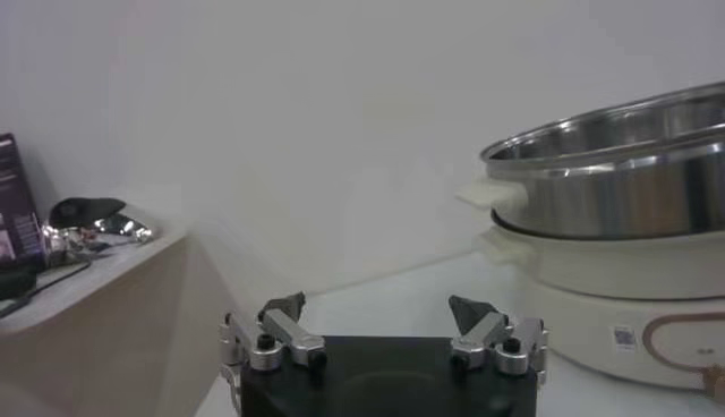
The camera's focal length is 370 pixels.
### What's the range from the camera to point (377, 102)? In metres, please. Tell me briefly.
Point (377, 102) sits 0.681 metres from the camera.

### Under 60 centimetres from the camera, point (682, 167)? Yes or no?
Yes

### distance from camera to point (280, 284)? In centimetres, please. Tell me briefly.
The depth of point (280, 284) is 75.6 centimetres.

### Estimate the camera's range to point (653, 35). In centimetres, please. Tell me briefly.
From the viewpoint of this photo, point (653, 35) is 62.5 centimetres away.

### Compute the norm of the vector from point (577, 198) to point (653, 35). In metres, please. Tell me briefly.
The straight-line distance between point (577, 198) and point (653, 35) is 0.529 metres.

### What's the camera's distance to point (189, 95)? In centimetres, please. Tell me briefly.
From the lens, point (189, 95) is about 68.3 centimetres away.

